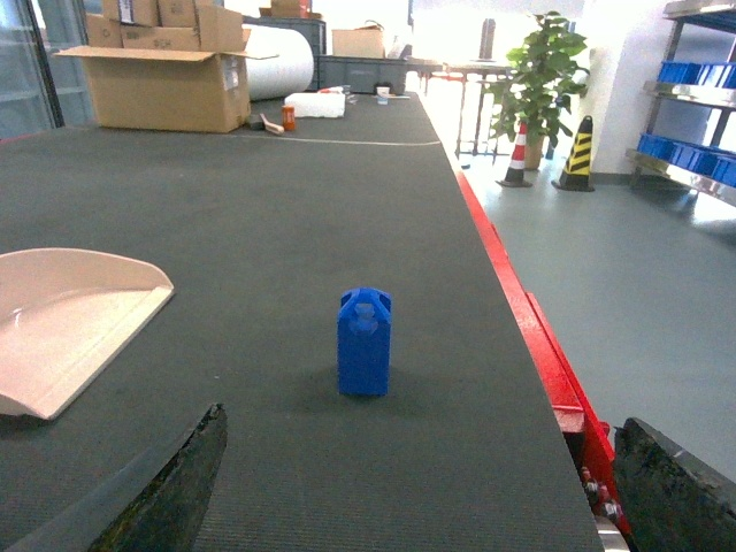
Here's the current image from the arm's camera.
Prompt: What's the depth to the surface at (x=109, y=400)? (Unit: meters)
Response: 0.405m

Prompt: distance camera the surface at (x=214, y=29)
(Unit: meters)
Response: 1.418m

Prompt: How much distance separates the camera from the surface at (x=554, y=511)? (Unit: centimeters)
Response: 32.2cm

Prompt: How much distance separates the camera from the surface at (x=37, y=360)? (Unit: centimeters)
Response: 44.8cm

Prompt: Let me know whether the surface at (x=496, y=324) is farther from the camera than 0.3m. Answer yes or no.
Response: Yes

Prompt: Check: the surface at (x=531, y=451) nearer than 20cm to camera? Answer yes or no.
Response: No

